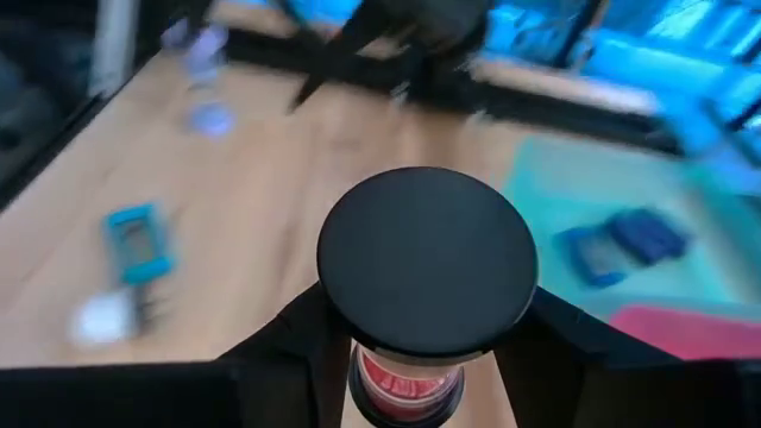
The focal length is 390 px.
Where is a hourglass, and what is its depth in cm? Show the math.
Location: (428, 262)
Edges: (342, 317), (537, 264)
Size in pixels = sqrt((537 - 342)^2 + (317 - 264)^2) = 202 px
Real size: about 4.0 cm
Depth = focal length * real size / size in pixels = 390 * 4.0 / 202 = 7.7 cm
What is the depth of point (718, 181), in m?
0.440
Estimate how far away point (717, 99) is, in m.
3.195
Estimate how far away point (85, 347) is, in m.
0.251
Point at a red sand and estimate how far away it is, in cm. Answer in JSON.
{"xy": [404, 383], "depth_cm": 8.9}
